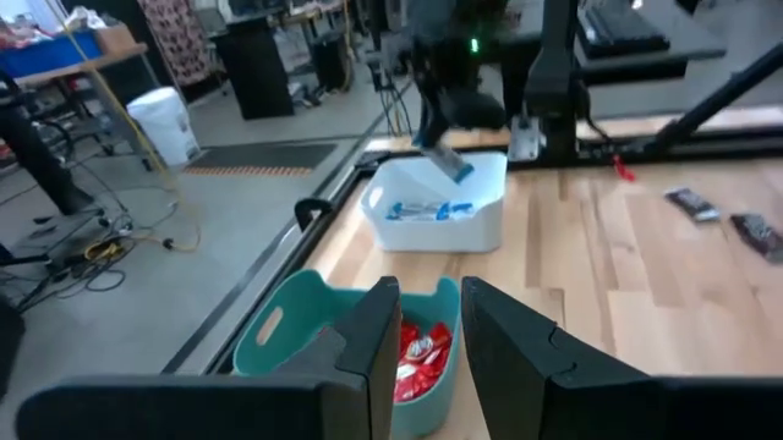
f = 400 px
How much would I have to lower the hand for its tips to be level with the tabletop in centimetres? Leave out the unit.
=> 28.0
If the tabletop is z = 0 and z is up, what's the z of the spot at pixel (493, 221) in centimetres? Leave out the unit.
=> 4.6
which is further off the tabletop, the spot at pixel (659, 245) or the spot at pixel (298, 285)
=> spot at pixel (298, 285)
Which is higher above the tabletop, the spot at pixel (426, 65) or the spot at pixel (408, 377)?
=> spot at pixel (426, 65)
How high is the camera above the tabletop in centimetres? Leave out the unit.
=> 36.0
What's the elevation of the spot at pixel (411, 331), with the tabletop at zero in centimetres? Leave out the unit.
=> 2.4
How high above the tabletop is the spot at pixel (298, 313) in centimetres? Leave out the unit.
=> 4.4
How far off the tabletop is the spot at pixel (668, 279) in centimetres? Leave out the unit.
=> 0.0
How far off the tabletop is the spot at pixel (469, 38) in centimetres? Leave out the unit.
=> 26.5
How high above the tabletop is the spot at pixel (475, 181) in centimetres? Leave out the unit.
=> 3.7
